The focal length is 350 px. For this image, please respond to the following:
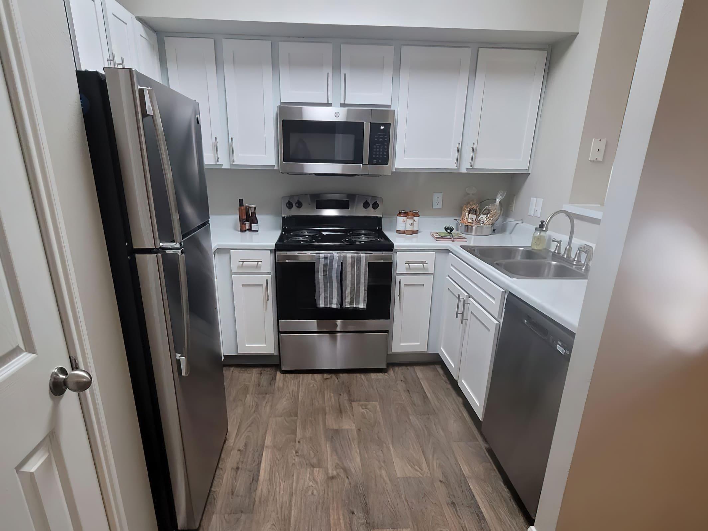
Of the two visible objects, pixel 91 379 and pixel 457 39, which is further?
pixel 457 39

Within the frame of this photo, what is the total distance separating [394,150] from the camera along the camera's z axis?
2.34 meters

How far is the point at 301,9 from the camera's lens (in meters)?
1.93

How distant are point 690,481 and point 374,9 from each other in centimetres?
243

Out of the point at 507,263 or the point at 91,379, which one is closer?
the point at 91,379

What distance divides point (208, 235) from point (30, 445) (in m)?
0.97

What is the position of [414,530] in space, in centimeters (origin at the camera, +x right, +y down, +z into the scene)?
(24, 105, 141)

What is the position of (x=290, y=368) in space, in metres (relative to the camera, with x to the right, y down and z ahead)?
(-0.44, 0.70, 2.39)

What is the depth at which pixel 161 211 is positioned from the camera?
3.32ft

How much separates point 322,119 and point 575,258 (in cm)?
162

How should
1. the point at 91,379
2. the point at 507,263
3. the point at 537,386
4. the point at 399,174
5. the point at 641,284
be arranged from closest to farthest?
the point at 91,379 → the point at 641,284 → the point at 537,386 → the point at 507,263 → the point at 399,174

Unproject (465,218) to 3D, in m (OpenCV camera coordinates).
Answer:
(0.81, -0.34, 2.60)

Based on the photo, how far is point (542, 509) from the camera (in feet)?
4.13

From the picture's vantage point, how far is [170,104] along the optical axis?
3.52ft

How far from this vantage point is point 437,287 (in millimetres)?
2364

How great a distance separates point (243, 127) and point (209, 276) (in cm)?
119

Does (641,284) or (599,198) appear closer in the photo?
(641,284)

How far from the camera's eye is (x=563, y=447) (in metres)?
1.13

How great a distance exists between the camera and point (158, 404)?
1.11m

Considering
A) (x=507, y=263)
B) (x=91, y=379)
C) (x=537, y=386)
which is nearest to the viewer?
(x=91, y=379)

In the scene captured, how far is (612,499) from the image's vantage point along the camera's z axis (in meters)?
1.14

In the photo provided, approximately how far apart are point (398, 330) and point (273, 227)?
1.19 m

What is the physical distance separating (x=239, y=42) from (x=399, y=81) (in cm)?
100
